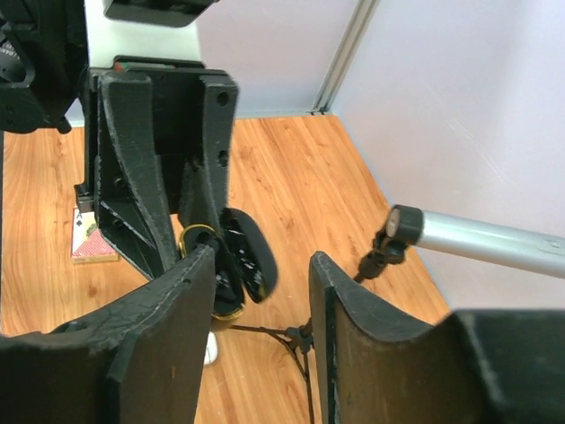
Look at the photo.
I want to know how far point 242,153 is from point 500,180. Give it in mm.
Roughly 477 millimeters in a straight line.

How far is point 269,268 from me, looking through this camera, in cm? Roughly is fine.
About 19 centimeters.

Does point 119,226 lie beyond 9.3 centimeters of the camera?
Yes

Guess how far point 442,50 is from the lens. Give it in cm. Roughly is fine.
That's 67 centimeters.

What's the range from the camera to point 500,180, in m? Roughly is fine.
Point 500,180 sits about 0.60 meters away.

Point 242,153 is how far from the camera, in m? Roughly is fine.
Approximately 0.81 meters.

